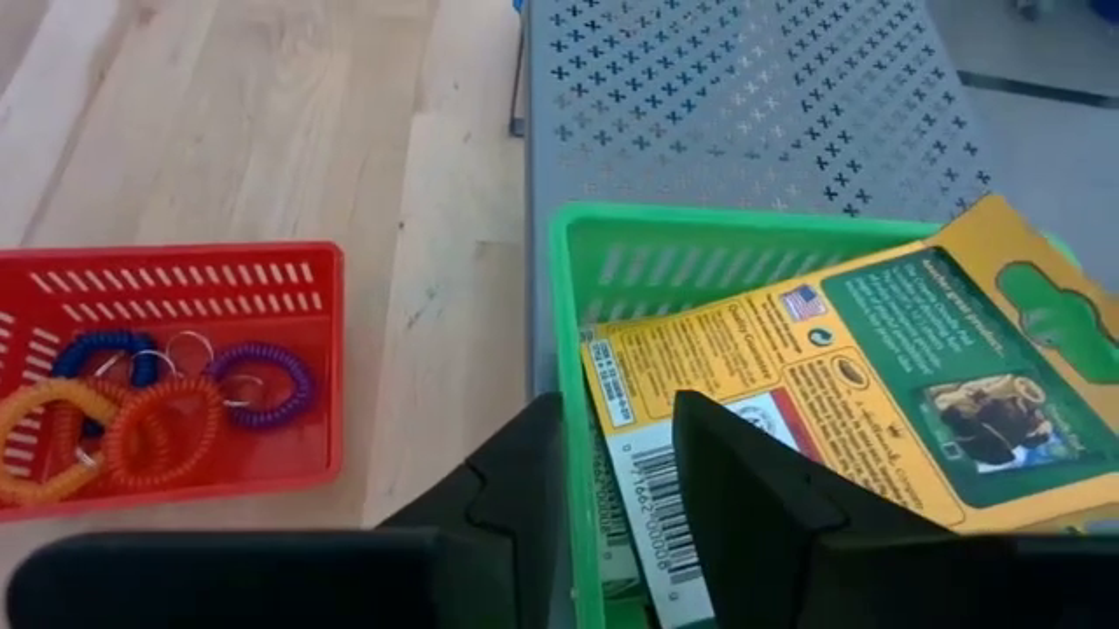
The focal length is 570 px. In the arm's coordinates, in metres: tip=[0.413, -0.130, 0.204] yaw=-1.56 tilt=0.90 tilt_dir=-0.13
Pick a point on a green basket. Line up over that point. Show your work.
Green basket: at (647, 261)
Spot straight below the gripper: (511, 552)
Gap right in the picture ≈ 0.017 m
Gap up in the picture ≈ 0.052 m
Picture right, in the arm's axes = (cos(yaw), sin(yaw)) = (cos(-1.56), sin(-1.56)) = (0.011, -1.000)
Picture up, in the arm's axes = (-sin(yaw), cos(yaw)) = (1.000, 0.011)
Move = gap right · picture right + gap up · picture up = 0.017 · (0.011, -1.000) + 0.052 · (1.000, 0.011) = (0.052, -0.016) m
Goal = tip + move = (0.413, -0.130) + (0.052, -0.016) = (0.465, -0.146) m
Length of the move = √(0.052² + (-0.016)²) = 0.054 m
Lined up before moving (within 0.02 m)? 0.054 ≥ 0.02, so no
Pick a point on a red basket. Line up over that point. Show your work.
Red basket: at (238, 294)
Spot straight below the gripper: (511, 552)
Gap right in the picture ≈ -0.147 m
Gap up in the picture ≈ 0.112 m
Picture right, in the arm's axes = (cos(yaw), sin(yaw)) = (cos(-1.56), sin(-1.56)) = (0.011, -1.000)
Picture up, in the arm's axes = (-sin(yaw), cos(yaw)) = (1.000, 0.011)
Move = gap right · picture right + gap up · picture up = -0.147 · (0.011, -1.000) + 0.112 · (1.000, 0.011) = (0.110, 0.148) m
Goal = tip + move = (0.413, -0.130) + (0.110, 0.148) = (0.523, 0.018) m
Length of the move = √(0.110² + 0.148²) = 0.184 m
Lined up before moving (within 0.02 m)? 0.184 ≥ 0.02, so no
